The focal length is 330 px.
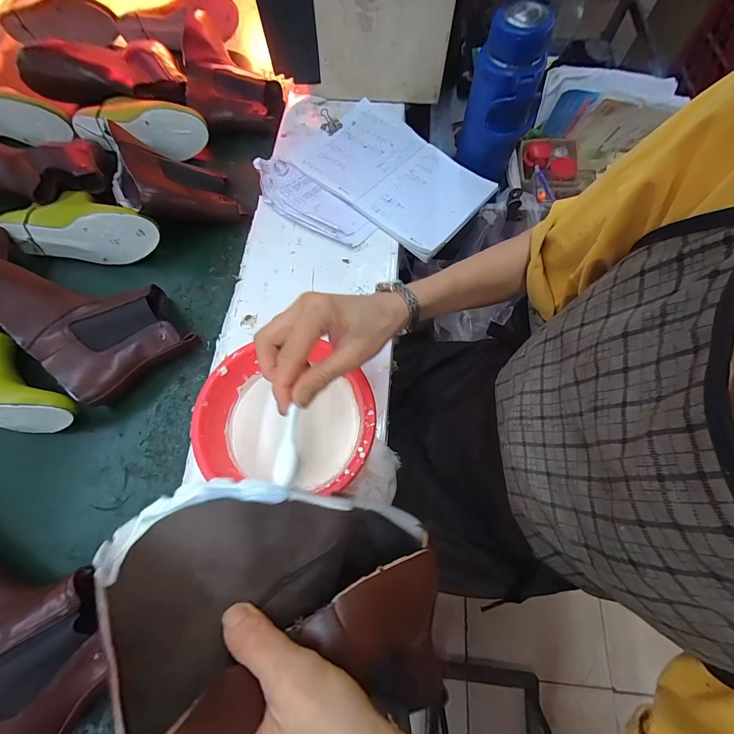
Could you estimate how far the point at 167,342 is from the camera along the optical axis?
0.461 meters

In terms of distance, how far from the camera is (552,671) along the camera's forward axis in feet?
3.067

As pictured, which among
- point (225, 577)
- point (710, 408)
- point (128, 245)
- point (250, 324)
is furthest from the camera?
point (128, 245)

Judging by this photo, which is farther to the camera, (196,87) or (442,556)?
(196,87)

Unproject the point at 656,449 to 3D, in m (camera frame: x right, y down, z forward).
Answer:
(0.143, 0.041, 0.164)

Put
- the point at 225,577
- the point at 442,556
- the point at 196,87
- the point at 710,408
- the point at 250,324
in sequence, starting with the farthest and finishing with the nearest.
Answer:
the point at 196,87, the point at 250,324, the point at 442,556, the point at 225,577, the point at 710,408

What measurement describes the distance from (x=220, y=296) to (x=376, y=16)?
528 millimetres

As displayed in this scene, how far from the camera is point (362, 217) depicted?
21.22 inches

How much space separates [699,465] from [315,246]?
49.7 cm

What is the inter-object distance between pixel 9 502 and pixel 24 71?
0.808 metres

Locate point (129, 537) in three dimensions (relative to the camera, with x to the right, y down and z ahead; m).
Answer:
(-0.150, 0.108, 0.209)

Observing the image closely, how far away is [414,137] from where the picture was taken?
606 millimetres

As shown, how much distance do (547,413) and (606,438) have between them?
0.064 metres

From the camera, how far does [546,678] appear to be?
0.924 m

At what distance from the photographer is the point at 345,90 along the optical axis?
0.633 m

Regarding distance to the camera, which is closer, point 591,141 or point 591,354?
point 591,354

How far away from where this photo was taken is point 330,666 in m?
0.175

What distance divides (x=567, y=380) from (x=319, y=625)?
23.4 centimetres

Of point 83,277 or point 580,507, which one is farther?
point 83,277

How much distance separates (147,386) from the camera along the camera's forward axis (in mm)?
478

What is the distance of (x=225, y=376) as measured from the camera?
0.379 meters

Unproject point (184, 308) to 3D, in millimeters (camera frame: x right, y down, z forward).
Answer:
(-289, -93, 521)

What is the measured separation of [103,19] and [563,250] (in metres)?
1.094
